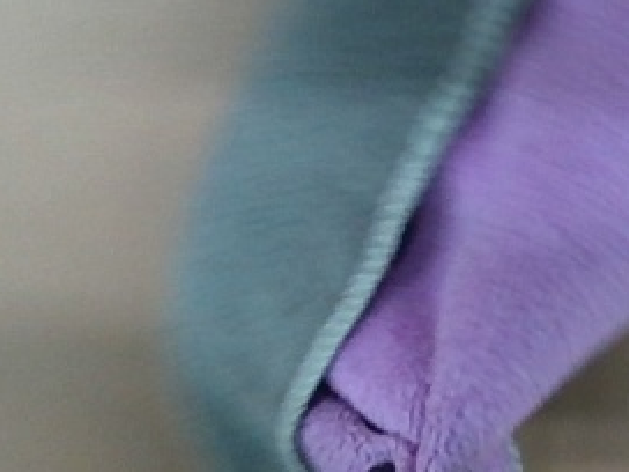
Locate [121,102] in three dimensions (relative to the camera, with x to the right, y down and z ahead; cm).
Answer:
(-4.9, -3.5, 24.2)

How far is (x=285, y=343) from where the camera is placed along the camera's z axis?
21.5 cm

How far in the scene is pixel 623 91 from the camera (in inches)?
7.00

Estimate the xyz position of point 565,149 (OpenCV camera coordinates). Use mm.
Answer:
(50, -17, 174)

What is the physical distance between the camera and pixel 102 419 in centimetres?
27.7

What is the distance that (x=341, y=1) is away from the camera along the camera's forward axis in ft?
0.687

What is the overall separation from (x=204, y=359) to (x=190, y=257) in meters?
0.026

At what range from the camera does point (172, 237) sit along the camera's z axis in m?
0.250

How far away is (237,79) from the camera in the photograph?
229 mm

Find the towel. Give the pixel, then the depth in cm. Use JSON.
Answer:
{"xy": [498, 207], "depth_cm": 17.3}

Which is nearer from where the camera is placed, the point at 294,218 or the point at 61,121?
the point at 294,218

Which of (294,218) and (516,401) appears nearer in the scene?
(516,401)

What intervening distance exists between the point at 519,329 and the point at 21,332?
0.168 metres

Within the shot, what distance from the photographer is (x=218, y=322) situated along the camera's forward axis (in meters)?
0.235

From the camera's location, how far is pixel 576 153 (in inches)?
6.84

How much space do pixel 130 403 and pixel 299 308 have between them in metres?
0.083

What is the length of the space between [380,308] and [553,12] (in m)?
0.073
